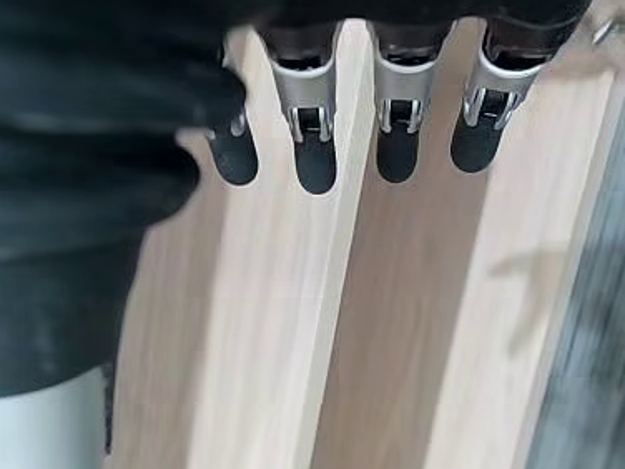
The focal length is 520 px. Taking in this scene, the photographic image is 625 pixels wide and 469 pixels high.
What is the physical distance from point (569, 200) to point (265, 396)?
16.63 inches

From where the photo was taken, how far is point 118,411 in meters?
0.451

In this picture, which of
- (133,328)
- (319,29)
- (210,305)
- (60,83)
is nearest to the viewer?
(60,83)

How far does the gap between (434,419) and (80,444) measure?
0.658 metres

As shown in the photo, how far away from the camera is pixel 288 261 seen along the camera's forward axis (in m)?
0.331

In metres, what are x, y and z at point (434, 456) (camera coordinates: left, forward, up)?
(-0.158, 0.653, -0.287)

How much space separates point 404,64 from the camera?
147mm

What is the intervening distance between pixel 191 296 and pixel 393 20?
329 mm

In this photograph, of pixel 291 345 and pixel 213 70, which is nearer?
pixel 213 70

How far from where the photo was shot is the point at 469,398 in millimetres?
634

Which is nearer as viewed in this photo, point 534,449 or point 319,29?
point 319,29

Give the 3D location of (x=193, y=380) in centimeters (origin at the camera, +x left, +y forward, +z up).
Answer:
(9.1, 38.8, -11.1)

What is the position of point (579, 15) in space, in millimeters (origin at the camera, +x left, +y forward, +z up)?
(-47, 99, 38)

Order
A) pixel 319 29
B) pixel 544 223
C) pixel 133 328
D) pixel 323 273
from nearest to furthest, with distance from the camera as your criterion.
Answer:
pixel 319 29 → pixel 323 273 → pixel 133 328 → pixel 544 223

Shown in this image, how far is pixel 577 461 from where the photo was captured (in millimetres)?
618

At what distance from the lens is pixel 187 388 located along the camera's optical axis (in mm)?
393

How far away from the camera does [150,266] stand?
0.423m

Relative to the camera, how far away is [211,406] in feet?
1.229

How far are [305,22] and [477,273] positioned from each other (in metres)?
0.586

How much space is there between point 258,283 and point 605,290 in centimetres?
46.2

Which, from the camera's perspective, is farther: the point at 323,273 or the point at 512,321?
the point at 512,321

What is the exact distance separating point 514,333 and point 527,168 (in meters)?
0.188

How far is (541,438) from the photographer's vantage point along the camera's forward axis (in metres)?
0.641
